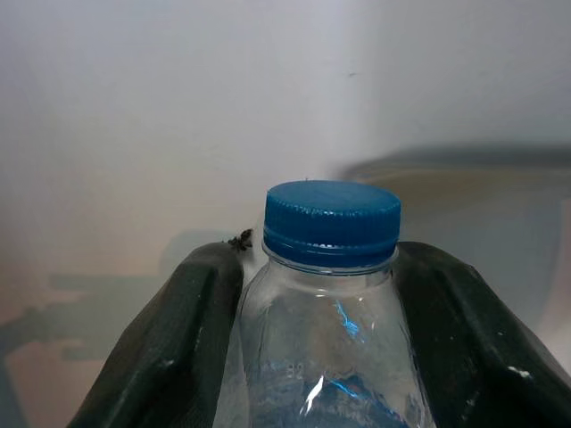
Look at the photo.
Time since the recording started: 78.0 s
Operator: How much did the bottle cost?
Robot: Can't tell from the photo
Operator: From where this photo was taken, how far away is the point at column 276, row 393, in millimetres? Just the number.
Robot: 84
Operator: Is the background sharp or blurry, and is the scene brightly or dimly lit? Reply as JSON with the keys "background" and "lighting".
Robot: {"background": "blurry", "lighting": "dim"}
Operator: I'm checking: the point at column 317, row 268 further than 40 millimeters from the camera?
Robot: yep
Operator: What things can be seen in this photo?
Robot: A capped clear bottle, black gripper fingers, a pale surface
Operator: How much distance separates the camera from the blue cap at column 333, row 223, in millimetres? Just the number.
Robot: 69
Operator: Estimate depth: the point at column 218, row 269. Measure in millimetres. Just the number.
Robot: 74
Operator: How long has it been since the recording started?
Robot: It has been 78.0 seconds since the recording started.
